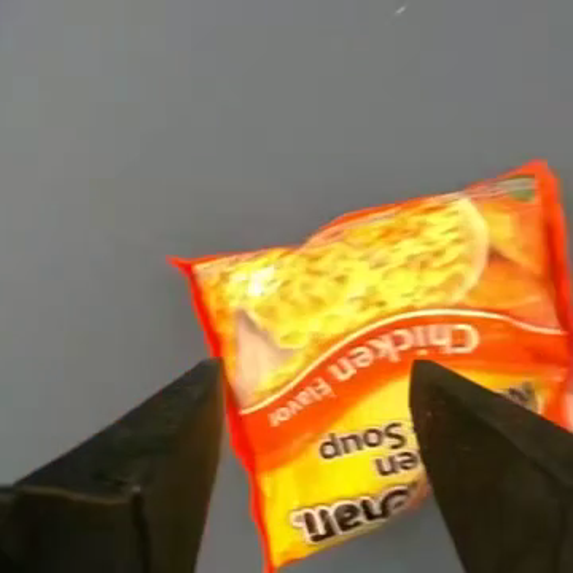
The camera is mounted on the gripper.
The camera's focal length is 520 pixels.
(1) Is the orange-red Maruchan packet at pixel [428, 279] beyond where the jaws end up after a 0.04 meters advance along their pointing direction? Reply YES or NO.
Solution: YES
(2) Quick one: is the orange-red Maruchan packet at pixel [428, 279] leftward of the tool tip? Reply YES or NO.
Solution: NO
